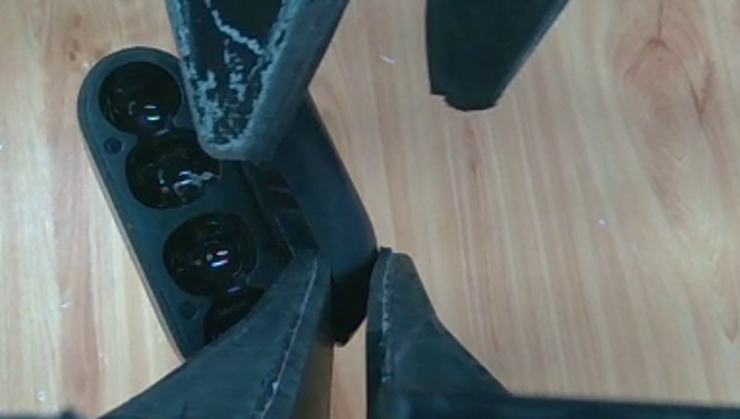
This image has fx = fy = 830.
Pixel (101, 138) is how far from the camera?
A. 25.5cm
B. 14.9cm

B

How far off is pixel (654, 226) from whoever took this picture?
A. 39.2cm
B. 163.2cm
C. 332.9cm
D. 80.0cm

A

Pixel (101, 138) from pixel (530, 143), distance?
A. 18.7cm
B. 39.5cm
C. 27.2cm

C

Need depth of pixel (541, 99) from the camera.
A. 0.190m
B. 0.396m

B

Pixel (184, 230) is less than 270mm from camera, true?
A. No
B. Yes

B

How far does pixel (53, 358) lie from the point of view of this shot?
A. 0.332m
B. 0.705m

A

